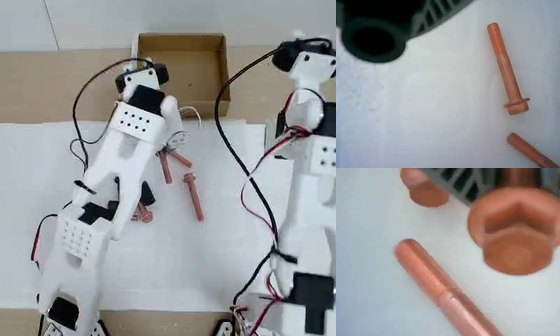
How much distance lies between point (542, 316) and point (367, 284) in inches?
6.49

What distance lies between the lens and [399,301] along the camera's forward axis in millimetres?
197

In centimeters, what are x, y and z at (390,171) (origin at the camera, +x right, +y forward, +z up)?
(-4.1, 16.2, 5.7)

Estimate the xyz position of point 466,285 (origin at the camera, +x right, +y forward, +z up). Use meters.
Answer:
(0.016, 0.193, -0.029)

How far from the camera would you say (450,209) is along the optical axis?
0.560 ft

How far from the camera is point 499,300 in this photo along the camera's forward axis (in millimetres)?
199

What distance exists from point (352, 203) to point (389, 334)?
0.400ft

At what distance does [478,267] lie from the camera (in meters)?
0.188

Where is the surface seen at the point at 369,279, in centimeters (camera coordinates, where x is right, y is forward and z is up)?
(-6.6, 18.9, -2.3)

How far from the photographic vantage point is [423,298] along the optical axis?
19.7 centimetres

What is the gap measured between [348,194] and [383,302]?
0.306ft

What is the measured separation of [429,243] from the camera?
180mm

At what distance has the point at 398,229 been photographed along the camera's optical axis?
0.575ft

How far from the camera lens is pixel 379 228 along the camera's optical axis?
175 millimetres

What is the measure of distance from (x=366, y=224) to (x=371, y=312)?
0.080 metres

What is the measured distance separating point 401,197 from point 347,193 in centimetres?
3.8

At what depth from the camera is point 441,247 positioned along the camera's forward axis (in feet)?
0.594

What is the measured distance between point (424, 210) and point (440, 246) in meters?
0.032
